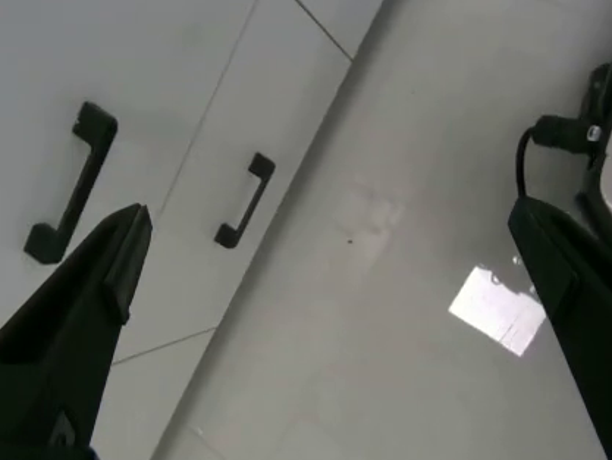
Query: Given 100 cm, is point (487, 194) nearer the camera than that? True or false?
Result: True
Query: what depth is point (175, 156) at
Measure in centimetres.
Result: 34.5 cm
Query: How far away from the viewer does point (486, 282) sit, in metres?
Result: 0.603 m
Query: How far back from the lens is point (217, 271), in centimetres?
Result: 47.0 cm
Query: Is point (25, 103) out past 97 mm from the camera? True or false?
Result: True
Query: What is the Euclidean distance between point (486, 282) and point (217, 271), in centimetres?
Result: 34.0 cm
